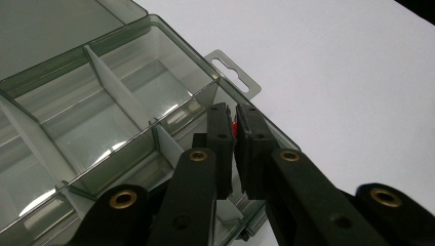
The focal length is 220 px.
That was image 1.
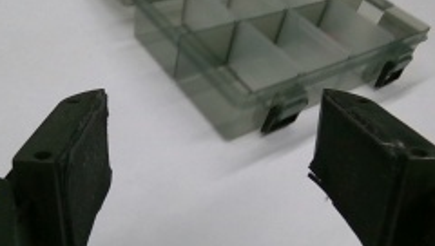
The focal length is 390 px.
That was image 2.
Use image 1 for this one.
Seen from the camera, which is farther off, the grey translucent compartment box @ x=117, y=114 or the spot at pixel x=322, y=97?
The spot at pixel x=322, y=97 is further.

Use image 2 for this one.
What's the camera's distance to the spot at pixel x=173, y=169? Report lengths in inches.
Maybe 8.8 in.

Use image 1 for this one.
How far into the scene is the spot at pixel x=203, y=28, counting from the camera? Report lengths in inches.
I'd estimate 8.2 in.

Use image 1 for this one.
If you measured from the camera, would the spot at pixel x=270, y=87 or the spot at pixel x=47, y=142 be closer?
Closer: the spot at pixel x=47, y=142

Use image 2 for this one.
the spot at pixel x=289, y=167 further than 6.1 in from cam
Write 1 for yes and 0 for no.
1

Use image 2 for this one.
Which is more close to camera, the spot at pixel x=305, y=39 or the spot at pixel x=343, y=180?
Pretty sure it's the spot at pixel x=343, y=180.

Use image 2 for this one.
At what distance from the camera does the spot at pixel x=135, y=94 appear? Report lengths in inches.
The camera is 10.3 in from the spot at pixel x=135, y=94.

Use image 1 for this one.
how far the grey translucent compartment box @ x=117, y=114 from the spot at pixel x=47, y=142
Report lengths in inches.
It comes to 1.7 in.

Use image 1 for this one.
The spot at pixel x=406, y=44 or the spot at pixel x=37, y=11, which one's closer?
Pretty sure it's the spot at pixel x=37, y=11.

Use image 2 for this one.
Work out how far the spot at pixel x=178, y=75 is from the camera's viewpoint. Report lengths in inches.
Depth: 10.7 in.

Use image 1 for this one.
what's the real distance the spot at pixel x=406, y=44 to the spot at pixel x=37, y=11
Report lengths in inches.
14.4 in or so.

